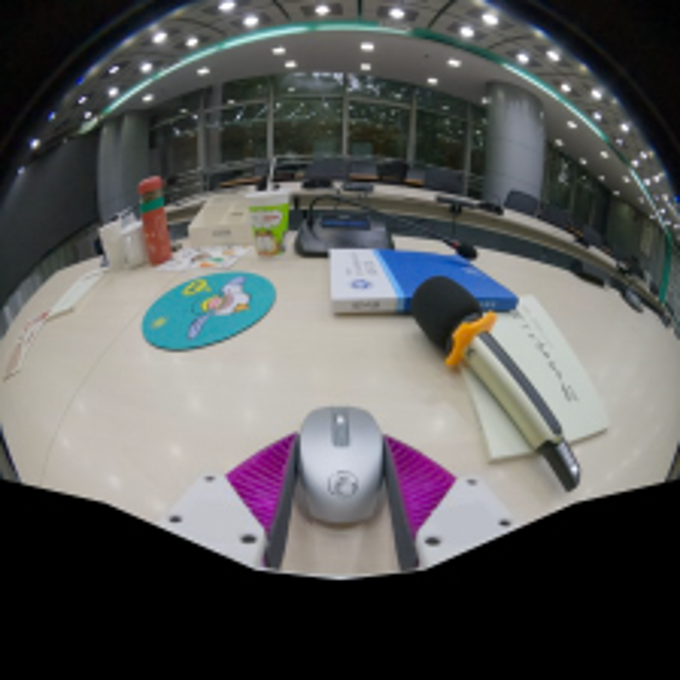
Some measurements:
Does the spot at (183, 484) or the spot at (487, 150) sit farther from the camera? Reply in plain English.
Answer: The spot at (487, 150) is more distant.
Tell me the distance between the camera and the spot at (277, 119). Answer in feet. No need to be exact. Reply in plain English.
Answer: 11 ft from the camera.
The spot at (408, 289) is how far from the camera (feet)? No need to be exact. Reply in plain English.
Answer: I'd estimate 1 ft.
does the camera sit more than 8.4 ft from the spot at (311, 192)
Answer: no
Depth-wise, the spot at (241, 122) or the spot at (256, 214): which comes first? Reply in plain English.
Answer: The spot at (256, 214) is nearer the lens.
